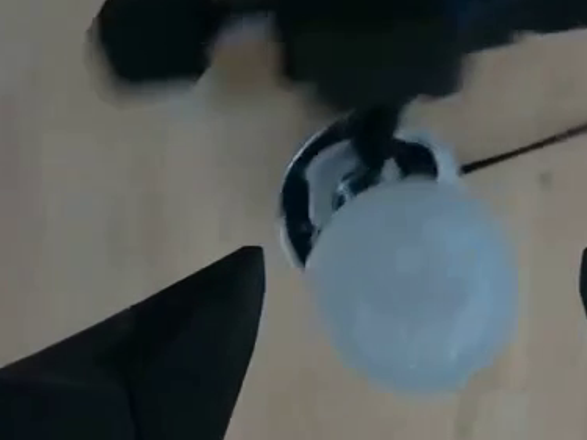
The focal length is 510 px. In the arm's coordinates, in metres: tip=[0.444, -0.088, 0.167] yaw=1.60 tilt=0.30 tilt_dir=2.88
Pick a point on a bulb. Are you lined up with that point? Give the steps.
Bulb: at (410, 274)
Going straight down, the gripper lands at: (402, 239)
Offset right in the image ≈ 0.002 m
Offset up in the image ≈ -0.009 m
Image right, in the arm's axes = (cos(yaw), sin(yaw)) = (cos(1.60), sin(1.60)) = (-0.029, 1.000)
Image up, in the arm's axes = (-sin(yaw), cos(yaw)) = (-1.000, -0.029)
Move = offset right × image right + offset up × image up = 0.002 × (-0.029, 1.000) + (-0.009) × (-1.000, -0.029) = (0.009, 0.002) m
New position = tip + move = (0.444, -0.088) + (0.009, 0.002) = (0.453, -0.086) m
Length of the move = √(0.009² + 0.002²) = 0.009 m
Lined up (within 0.02 m)? 0.009 < 0.02, so yes
